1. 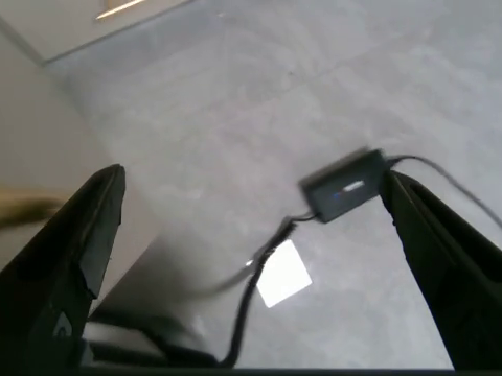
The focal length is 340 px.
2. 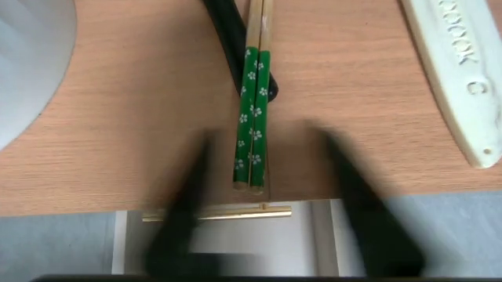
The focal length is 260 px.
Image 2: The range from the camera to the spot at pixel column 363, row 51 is 0.172 meters.
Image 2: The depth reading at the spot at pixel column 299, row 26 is 0.178 meters.
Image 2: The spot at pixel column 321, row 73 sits 0.170 meters from the camera.
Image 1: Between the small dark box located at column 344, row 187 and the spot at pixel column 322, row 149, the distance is 0.110 meters.
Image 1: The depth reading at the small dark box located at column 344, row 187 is 0.849 meters.
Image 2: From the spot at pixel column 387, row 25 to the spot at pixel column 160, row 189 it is 0.185 meters.
